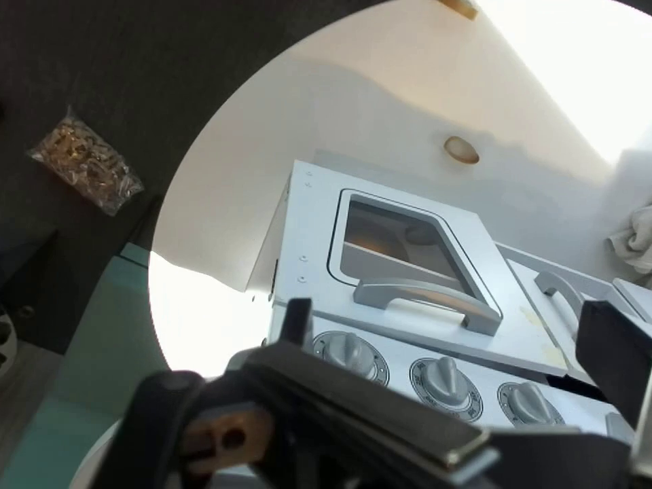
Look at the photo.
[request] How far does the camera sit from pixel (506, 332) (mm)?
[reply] 421 millimeters
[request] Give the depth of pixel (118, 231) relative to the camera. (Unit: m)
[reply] 1.523 meters
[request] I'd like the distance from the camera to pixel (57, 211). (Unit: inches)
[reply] 58.9 inches
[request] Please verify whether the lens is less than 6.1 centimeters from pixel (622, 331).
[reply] nope
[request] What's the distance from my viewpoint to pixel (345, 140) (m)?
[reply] 0.667 meters
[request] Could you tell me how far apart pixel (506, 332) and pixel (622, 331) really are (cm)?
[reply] 29.9 centimeters
